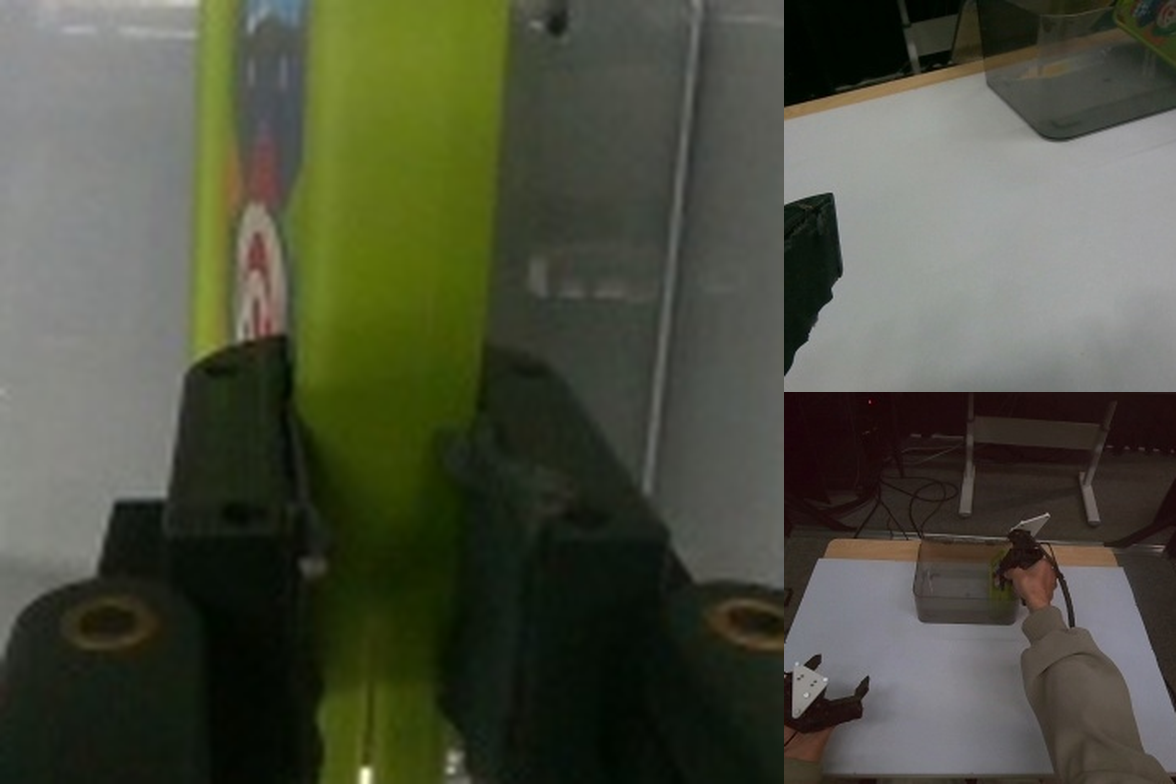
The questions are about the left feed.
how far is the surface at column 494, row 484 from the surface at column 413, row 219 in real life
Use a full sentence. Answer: The estimated distance from the surface at column 494, row 484 to the surface at column 413, row 219 is 0.8 in.
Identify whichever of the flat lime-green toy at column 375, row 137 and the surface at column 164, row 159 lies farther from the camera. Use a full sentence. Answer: Checking the flat lime-green toy at column 375, row 137 against the surface at column 164, row 159, the farther from the camera turns out to be the surface at column 164, row 159.
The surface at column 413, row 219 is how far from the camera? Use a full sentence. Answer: The distance between the lens and the surface at column 413, row 219 is 3.3 in.
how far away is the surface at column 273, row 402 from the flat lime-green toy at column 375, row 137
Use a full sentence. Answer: Measured in 3D, the distance from the flat lime-green toy at column 375, row 137 to the surface at column 273, row 402 is 0.9 in.
